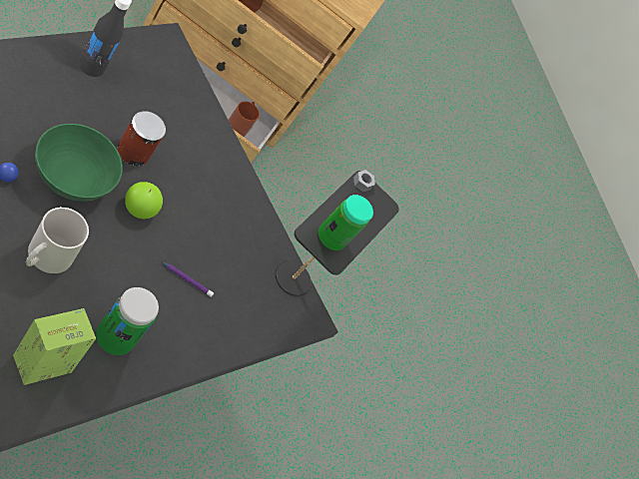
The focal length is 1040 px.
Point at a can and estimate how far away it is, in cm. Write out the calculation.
Position in the image: (141, 138)
Edge pixels: (127, 163), (155, 113)
Apparent size = √((155 − 127)² + (163 − 113)²) = 57 px
Actual size ≈ 12.6 cm
Depth = focal length × actual size / apparent size = 1040 × 12.6 / 57 = 229.9 cm
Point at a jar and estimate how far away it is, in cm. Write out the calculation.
Position in the image: (345, 223)
Edge pixels: (323, 243), (367, 200)
Apparent size = √((367 − 323)² + (243 − 200)²) = 62 px
Actual size ≈ 12.5 cm
Depth = focal length × actual size / apparent size = 1040 × 12.5 / 62 = 209.7 cm
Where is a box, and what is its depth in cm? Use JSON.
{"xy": [54, 345], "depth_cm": 180.9}
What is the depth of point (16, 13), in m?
3.12
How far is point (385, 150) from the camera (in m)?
3.58
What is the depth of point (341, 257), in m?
2.07
